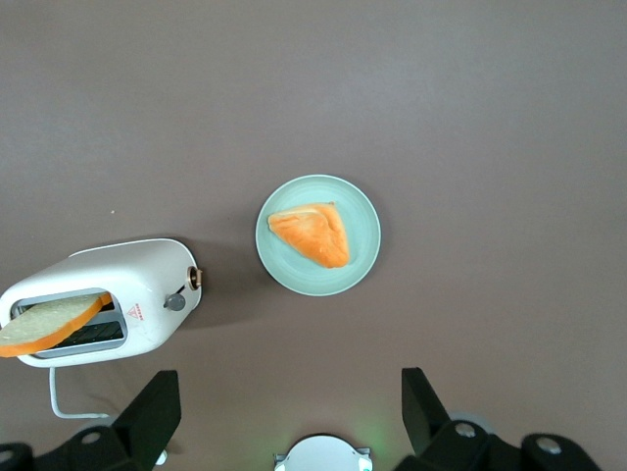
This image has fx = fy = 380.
1. how far apart the spot located at (174, 301) and pixel (175, 142)
I need it in cm. Answer in a sentence.
I get 25.6 centimetres.
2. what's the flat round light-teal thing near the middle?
It's a plate.
3. Give an estimate of the distance between pixel (210, 307) and the spot located at (193, 279). I need it in cm. Tell me briefly.
Somewhere around 8.5 centimetres.
4. Depth reading at pixel (87, 180) in cm? Tell me briefly.
Close to 61.2 centimetres.
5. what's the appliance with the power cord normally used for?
Toasting bread
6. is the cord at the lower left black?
No, that cord is white.
7. Quick sanity check: the spot located at (174, 301) more than 80 centimetres out from the camera?
No.
